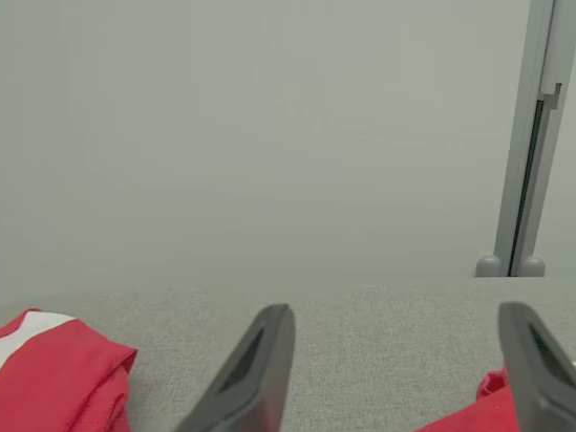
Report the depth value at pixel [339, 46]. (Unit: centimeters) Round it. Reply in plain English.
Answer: The estimated depth of pixel [339, 46] from the camera is 70 cm.
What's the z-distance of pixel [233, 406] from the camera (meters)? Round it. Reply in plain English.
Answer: Looking through the camera, pixel [233, 406] is about 0.08 m away.
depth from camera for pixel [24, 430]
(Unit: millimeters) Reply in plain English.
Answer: Pixel [24, 430] sits 261 mm from the camera.
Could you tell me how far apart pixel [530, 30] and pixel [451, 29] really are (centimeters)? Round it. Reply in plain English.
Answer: The distance of pixel [530, 30] from pixel [451, 29] is about 11 cm.
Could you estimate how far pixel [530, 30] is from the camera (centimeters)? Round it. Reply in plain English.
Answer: Pixel [530, 30] has a depth from the camera of 66 cm.
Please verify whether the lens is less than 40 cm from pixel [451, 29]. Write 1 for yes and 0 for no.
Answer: 0
